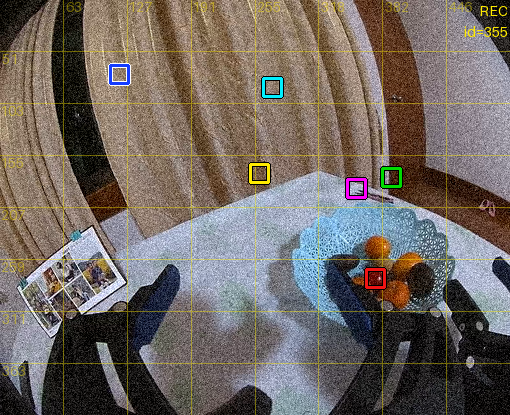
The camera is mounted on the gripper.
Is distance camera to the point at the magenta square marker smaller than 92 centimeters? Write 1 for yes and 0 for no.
1
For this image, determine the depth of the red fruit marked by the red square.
19.0 centimeters.
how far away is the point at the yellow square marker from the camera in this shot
71.6 centimeters.
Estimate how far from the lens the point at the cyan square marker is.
66.9 centimeters.
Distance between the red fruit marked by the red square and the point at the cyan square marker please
74.9 centimeters.
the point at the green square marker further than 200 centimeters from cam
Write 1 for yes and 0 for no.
0
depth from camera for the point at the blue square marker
41.2 centimeters.
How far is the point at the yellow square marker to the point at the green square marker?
127.9 centimeters.
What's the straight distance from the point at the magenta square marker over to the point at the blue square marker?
80.3 centimeters.
